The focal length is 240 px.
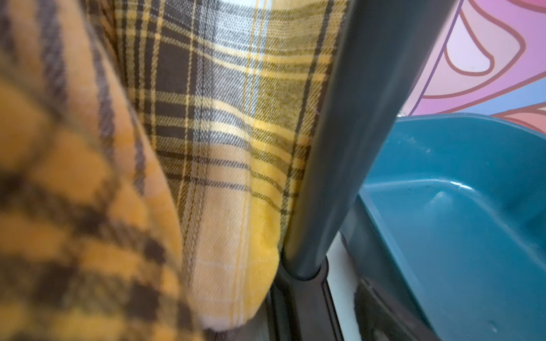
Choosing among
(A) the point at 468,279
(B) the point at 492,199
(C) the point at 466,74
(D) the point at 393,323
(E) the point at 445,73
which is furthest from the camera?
(E) the point at 445,73

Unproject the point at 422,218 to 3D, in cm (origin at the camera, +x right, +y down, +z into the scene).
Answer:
(12.2, 3.6, 22.5)

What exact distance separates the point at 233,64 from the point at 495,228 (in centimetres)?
24.8

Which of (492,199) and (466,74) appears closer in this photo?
(492,199)

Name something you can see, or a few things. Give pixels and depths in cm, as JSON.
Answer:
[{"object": "teal bin", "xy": [486, 219], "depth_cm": 23.2}]

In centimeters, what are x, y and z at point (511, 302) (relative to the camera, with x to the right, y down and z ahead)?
(15.3, 7.9, 18.8)

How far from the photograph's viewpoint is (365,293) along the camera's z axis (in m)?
0.097

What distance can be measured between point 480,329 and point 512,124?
0.148 metres

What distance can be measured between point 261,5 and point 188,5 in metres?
0.027

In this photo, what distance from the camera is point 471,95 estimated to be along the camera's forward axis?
32.5cm

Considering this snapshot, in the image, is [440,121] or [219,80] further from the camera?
[440,121]

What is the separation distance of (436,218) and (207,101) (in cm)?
21.8

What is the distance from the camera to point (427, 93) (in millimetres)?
381

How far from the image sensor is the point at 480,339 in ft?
0.561

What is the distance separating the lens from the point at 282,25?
3.52 inches

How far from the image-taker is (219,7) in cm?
8.6

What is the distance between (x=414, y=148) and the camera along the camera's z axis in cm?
22.5

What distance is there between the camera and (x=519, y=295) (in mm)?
192
